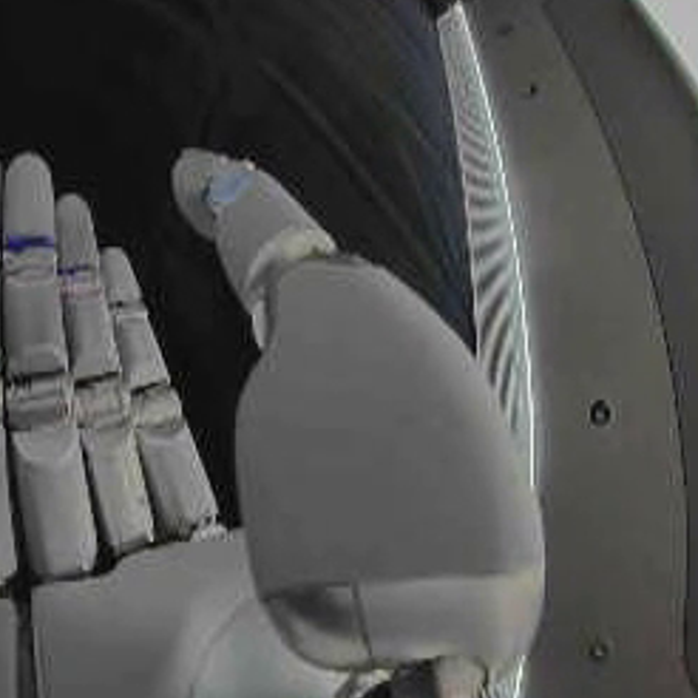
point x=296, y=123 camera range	95.1 cm
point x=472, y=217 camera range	220.5 cm
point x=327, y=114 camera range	109.4 cm
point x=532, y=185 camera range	198.9 cm
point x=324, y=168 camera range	104.0 cm
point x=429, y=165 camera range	182.6 cm
